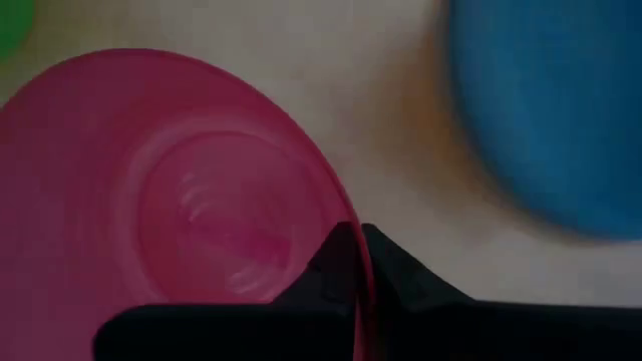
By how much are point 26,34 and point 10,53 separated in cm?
1.3

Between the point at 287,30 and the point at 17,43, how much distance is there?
148mm

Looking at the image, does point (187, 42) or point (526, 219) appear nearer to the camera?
point (187, 42)

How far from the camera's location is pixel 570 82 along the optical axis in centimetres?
20.0

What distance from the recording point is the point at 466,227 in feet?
0.698

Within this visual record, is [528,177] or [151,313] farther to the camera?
[528,177]

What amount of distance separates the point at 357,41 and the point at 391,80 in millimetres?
32

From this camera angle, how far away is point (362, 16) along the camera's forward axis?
0.202 m

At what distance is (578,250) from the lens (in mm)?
224

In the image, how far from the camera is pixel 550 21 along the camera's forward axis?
19.8cm

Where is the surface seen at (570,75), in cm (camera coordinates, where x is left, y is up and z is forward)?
(-15.4, 6.6, 20.0)

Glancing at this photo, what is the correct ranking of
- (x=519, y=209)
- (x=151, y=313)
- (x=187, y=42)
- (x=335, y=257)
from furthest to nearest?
(x=519, y=209) > (x=187, y=42) > (x=335, y=257) > (x=151, y=313)

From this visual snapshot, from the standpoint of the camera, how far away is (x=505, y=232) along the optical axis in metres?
0.216

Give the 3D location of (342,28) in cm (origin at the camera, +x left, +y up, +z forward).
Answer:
(-1.2, 9.5, 20.0)

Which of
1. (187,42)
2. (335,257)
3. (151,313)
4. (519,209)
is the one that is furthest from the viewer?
(519,209)

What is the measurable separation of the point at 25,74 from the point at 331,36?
0.174 m

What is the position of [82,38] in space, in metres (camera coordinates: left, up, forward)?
(0.136, 0.081, 0.181)

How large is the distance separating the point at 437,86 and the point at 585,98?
0.298ft

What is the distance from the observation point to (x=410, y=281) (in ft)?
0.216

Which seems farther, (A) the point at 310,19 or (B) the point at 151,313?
(A) the point at 310,19

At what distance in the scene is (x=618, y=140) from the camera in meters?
0.203

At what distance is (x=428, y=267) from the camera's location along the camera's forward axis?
0.210m
